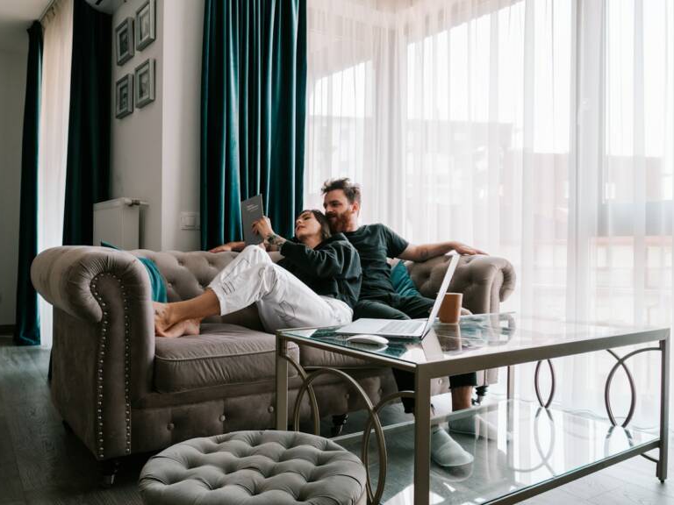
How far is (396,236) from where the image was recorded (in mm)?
2917

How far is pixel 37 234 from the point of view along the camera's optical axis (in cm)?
443

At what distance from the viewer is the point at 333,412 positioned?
7.14 ft

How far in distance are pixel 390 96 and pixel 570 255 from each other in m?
1.56

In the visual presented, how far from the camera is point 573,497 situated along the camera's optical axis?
5.72 feet

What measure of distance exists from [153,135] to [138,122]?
30 cm

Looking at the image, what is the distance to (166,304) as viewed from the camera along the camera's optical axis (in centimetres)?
202

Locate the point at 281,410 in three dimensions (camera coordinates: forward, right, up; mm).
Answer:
(1548, -154, -435)

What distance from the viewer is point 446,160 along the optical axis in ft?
10.5

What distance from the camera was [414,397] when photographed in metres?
1.15

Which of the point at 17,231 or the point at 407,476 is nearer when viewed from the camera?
the point at 407,476

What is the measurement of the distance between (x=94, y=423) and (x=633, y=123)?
2.43 metres

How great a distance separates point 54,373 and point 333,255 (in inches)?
48.6

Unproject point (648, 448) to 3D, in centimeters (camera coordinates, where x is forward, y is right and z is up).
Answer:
(181, 95, -60)

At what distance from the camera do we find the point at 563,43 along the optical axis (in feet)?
9.00

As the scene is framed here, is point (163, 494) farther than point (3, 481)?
No

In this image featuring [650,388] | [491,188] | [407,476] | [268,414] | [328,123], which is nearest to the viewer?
[407,476]

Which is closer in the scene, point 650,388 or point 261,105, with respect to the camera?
point 650,388

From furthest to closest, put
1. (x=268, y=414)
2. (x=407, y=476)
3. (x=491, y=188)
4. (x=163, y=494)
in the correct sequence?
(x=491, y=188)
(x=268, y=414)
(x=407, y=476)
(x=163, y=494)

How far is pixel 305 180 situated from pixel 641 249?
1.93 meters

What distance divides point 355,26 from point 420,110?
0.77 metres

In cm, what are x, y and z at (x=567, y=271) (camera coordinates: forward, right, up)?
(271, 107, -9)

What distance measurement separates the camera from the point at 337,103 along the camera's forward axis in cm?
364
